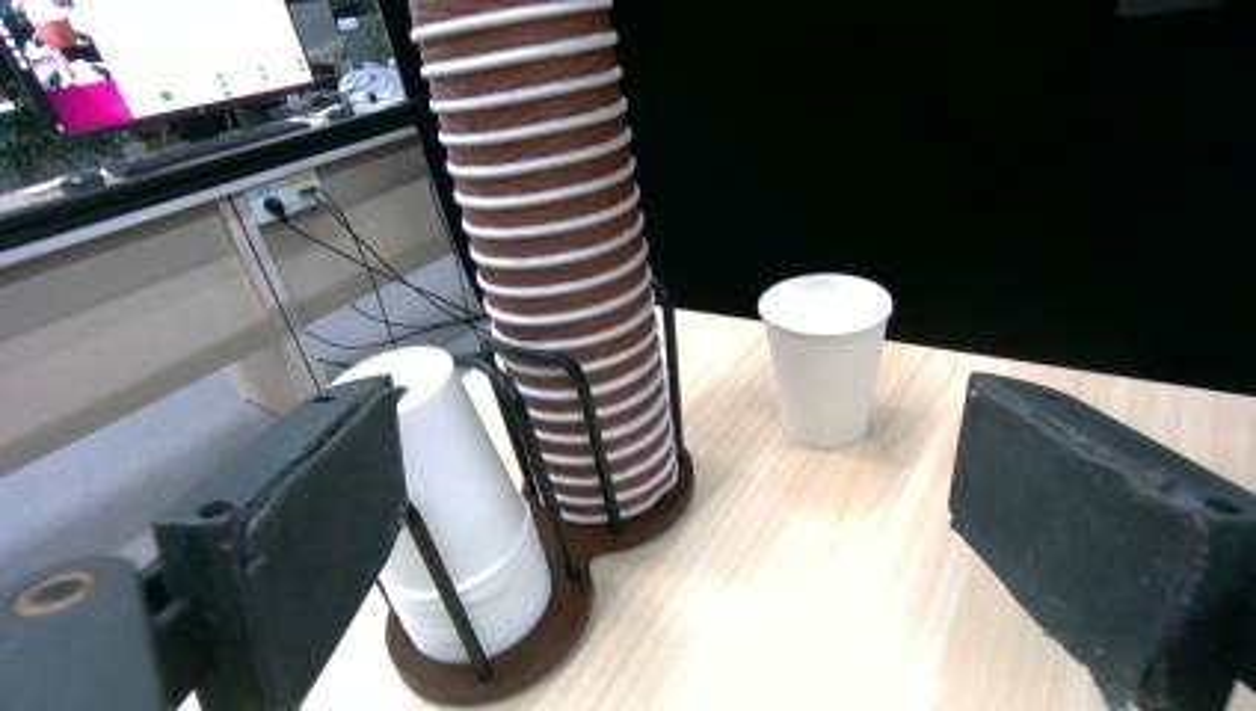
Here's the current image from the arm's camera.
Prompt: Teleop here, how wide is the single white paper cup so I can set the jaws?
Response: 61 millimetres

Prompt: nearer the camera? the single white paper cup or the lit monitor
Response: the single white paper cup

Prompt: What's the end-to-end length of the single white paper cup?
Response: 107 millimetres

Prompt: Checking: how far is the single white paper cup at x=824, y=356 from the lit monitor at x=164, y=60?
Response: 1824 millimetres

